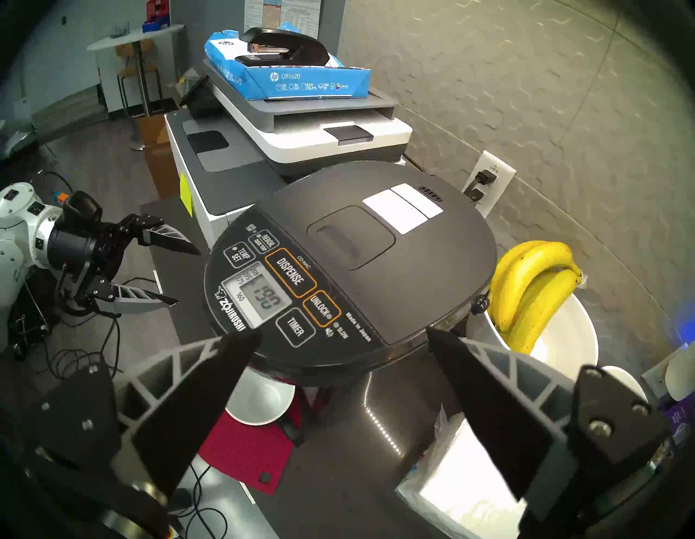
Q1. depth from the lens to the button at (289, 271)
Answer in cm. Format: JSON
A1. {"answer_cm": 19.0}

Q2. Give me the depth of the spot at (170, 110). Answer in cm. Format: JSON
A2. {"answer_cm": 282.2}

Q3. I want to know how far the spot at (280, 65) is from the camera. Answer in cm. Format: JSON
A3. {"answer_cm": 40.4}

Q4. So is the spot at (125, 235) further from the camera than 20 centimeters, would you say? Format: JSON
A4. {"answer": true}

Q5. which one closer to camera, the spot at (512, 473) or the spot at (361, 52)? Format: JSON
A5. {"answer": "spot at (512, 473)"}

